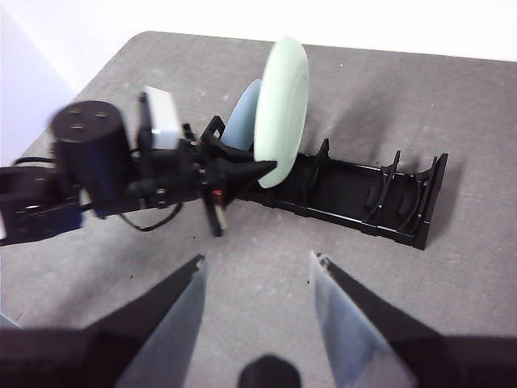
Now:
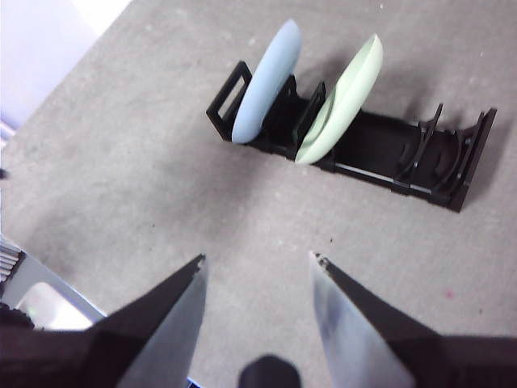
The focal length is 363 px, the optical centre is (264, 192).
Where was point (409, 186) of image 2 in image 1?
[377, 226]
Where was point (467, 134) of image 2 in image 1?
[424, 177]
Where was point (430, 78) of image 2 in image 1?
[388, 128]
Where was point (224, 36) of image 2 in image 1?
[198, 93]
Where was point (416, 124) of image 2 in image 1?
[378, 169]
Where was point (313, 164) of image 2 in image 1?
[287, 209]
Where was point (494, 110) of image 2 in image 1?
[446, 154]
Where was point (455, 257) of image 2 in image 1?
[424, 292]
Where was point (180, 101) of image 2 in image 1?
hidden
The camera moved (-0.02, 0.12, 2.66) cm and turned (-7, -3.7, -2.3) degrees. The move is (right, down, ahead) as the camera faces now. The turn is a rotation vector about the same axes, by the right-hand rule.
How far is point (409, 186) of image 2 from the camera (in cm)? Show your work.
In image 1: (377, 226)
Lens distortion: small
Corrected for the turn = (377, 226) rotated by (7, 3.7, 2.3) degrees = (402, 187)
Disparity in x = 402 - 409 = -7 px, too small to triangulate
Depth ~ 50.5 cm
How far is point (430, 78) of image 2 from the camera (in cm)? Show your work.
In image 1: (388, 128)
Lens distortion: small
Corrected for the turn = (388, 128) rotated by (7, 3.7, 2.3) degrees = (423, 85)
Disparity in x = 423 - 430 = -7 px, too small to triangulate
Depth ~ 59.9 cm
